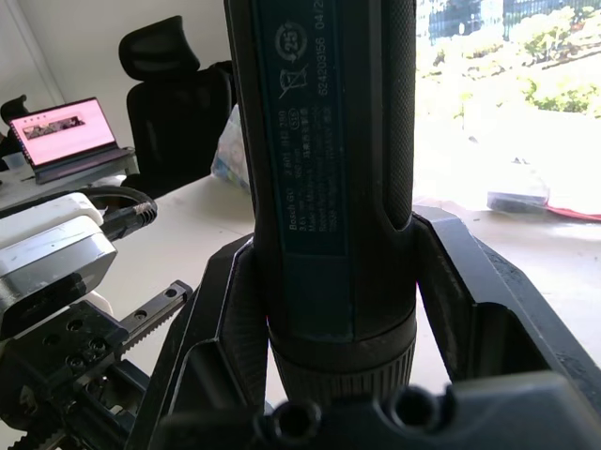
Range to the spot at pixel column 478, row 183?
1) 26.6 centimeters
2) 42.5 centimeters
2) 42.5 centimeters
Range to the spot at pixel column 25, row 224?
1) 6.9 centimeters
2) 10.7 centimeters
2) 10.7 centimeters
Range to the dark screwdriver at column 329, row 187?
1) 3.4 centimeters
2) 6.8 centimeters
2) 6.8 centimeters
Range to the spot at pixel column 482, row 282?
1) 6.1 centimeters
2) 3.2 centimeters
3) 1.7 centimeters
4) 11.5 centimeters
1) 6.1 centimeters
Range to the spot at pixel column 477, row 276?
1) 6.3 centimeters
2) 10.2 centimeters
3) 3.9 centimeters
1) 6.3 centimeters
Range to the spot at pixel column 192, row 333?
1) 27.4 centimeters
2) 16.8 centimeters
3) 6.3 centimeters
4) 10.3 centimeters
3) 6.3 centimeters
